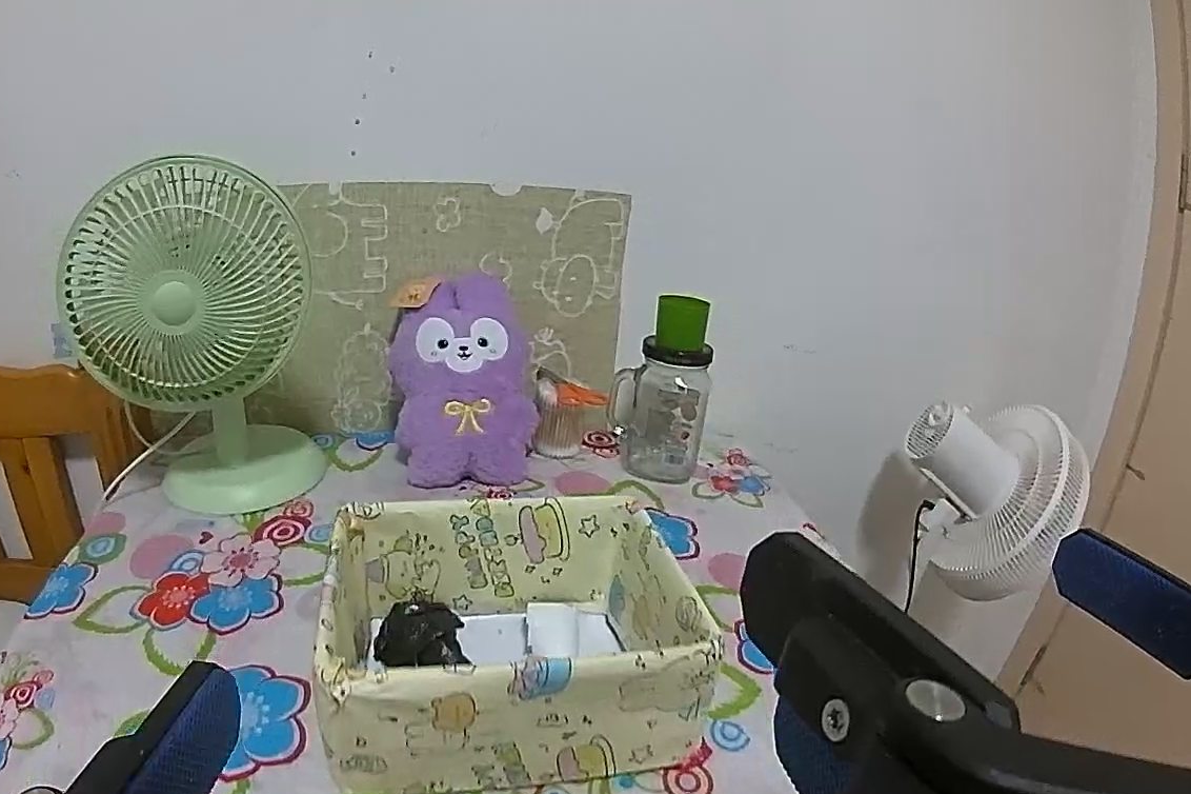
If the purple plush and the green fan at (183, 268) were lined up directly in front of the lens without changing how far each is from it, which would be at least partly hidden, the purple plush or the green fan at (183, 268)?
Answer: the purple plush
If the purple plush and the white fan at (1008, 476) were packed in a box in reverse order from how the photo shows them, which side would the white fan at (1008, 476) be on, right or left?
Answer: left
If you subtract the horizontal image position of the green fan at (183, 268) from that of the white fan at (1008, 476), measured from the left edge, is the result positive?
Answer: yes
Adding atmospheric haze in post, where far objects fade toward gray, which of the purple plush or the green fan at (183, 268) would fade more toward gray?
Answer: the purple plush
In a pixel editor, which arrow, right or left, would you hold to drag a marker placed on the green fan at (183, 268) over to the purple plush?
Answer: right
